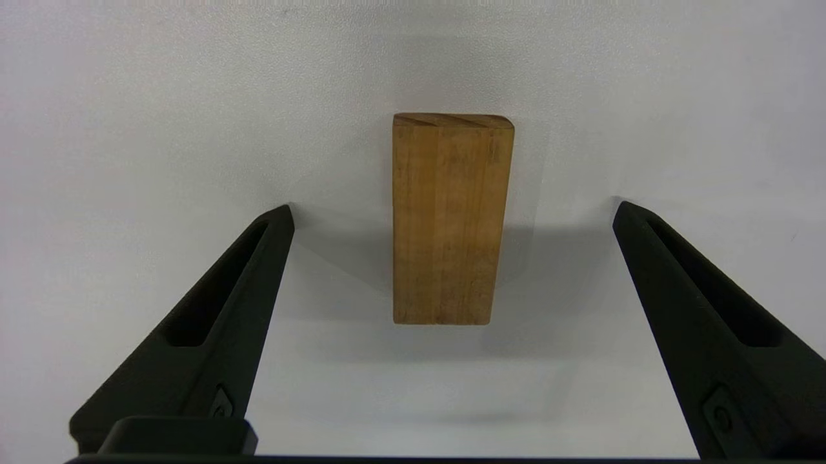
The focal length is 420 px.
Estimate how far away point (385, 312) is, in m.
0.177
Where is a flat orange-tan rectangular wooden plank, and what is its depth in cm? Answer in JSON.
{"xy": [453, 220], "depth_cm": 13.5}
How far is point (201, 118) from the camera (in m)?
0.140
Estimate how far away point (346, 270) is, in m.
0.168
